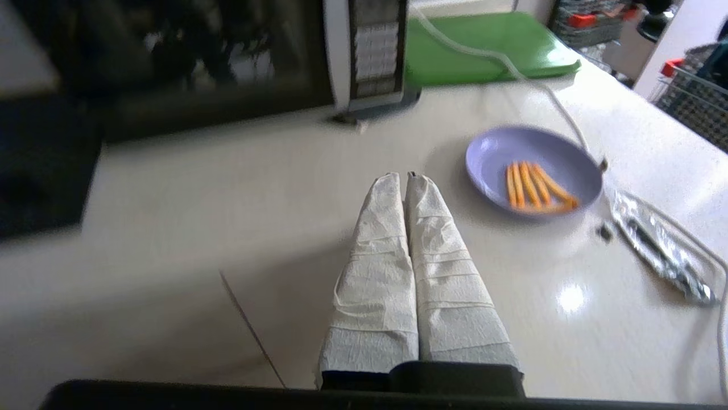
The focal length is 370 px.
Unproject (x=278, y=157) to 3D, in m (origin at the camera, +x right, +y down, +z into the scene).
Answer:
(-0.137, -0.076, 0.577)

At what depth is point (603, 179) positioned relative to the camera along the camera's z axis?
0.55 m

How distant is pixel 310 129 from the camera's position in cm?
61.9

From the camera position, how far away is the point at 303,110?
0.62m

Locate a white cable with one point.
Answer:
(511,69)

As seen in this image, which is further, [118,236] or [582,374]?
[118,236]

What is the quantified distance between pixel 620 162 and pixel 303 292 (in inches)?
20.75

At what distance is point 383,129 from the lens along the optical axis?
0.62 m

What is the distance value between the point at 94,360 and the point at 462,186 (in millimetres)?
490

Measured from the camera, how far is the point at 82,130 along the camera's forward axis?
60.7 cm

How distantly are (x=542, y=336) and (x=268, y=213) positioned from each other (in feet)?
1.20

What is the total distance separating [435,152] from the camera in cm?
58.5

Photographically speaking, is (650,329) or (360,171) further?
(360,171)

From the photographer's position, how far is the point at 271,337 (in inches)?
15.45

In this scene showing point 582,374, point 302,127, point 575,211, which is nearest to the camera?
point 582,374

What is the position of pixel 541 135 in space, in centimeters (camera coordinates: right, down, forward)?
(28.3, -11.3, 58.6)

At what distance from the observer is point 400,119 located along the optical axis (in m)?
0.64

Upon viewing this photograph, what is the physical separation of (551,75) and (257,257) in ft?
2.20
